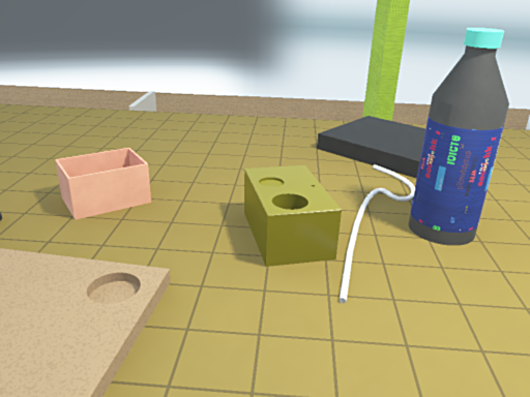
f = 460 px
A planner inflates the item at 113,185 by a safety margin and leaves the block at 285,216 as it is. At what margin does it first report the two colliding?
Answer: Around 108mm
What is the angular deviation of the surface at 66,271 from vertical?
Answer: Around 90°
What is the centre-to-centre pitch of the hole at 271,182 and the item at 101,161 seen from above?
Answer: Around 194mm
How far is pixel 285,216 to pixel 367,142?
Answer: Around 314mm
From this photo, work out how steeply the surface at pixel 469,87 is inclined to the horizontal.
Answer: Around 62°
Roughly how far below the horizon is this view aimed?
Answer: Around 25°
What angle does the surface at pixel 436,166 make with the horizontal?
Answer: Around 90°
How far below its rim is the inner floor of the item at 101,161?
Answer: Around 45mm
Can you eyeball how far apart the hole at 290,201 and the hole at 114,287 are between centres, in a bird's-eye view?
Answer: Around 162mm
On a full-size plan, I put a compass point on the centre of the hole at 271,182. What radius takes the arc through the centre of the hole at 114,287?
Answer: Around 176mm
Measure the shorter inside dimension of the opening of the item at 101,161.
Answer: Around 58mm
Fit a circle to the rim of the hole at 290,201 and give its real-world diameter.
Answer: Around 33mm
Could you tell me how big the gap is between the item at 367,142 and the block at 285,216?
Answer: Around 177mm
